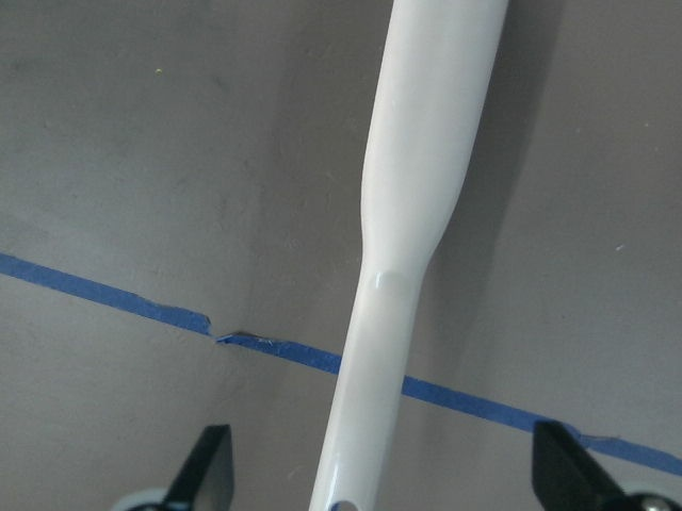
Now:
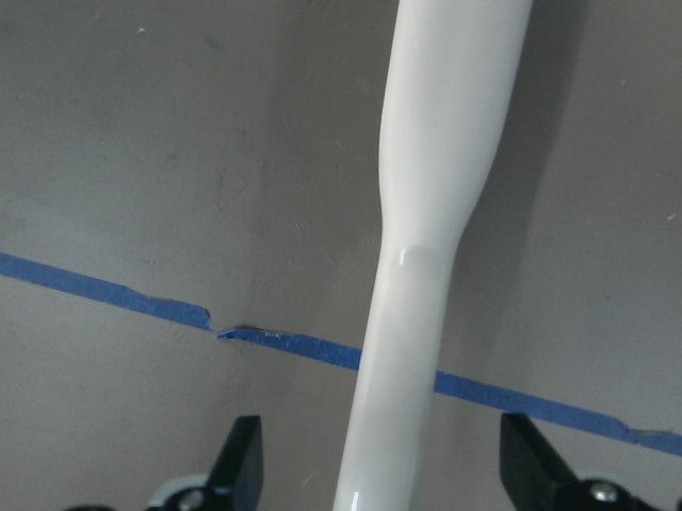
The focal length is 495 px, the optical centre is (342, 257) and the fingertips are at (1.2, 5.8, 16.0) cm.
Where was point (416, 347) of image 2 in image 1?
[387, 359]
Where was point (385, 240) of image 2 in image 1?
[364, 264]
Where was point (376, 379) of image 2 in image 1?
[352, 385]
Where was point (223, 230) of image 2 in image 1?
[224, 247]
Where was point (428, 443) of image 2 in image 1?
[402, 442]
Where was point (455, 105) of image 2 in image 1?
[426, 154]
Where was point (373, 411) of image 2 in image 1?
[348, 413]
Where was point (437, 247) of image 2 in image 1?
[407, 272]
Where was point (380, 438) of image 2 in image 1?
[355, 435]
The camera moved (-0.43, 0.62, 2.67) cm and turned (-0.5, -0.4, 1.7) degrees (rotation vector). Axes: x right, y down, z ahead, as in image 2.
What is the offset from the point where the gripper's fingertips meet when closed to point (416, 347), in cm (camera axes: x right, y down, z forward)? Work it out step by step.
Match in image 1: (387, 359)
Lens distortion: small
Corrected for the turn = (387, 359) rotated by (0.5, 0.4, -1.7) degrees = (393, 353)
Parallax in x = 393 - 416 = -23 px
Pixels from centre = 393 - 342 = 51 px
Depth = (focal length * move right - pixels from centre * move ahead) / parallax = (495 * (-0.43) - 51 * 2.67) / (-23) = (-212.85 - 136.17) / (-23) = -349.02 / (-23) = 15.2 cm
Right of the camera = (x - centre x) * depth / focal length = (416 - 342) * 15.2 / 495 = 2.3 cm
Down from the camera = (y - centre y) * depth / focal length = (347 - 257) * 15.2 / 495 = 2.8 cm
From the fingertips = (right, down, depth) - fingertips = (2.3, 2.8, 15.2) - (1.2, 5.8, 16.0) = (1.1, -3.0, -0.8) cm
Is that point where the fingertips would close? no
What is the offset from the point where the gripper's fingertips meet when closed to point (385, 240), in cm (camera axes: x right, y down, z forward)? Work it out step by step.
Match in image 1: (364, 264)
Lens distortion: small
Corrected for the turn = (364, 264) rotated by (0.5, 0.4, -1.7) degrees = (368, 259)
Parallax in y = 259 - 240 = 19 px
Pixels from centre = 259 - 257 = 2 px
Depth = (focal length * move down - pixels from centre * move ahead) / parallax = (495 * 0.62 - 2 * 2.67) / 19 = (306.9 - 5.34) / 19 = 301.56 / 19 = 15.9 cm
Right of the camera = (x - centre x) * depth / focal length = (385 - 342) * 15.9 / 495 = 1.4 cm
Down from the camera = (y - centre y) * depth / focal length = (240 - 257) * 15.9 / 495 = -0.5 cm
From the fingertips = (right, down, depth) - fingertips = (1.4, -0.5, 15.9) - (1.2, 5.8, 16.0) = (0.2, -6.3, -0.1) cm
Is that point where the fingertips would close? no
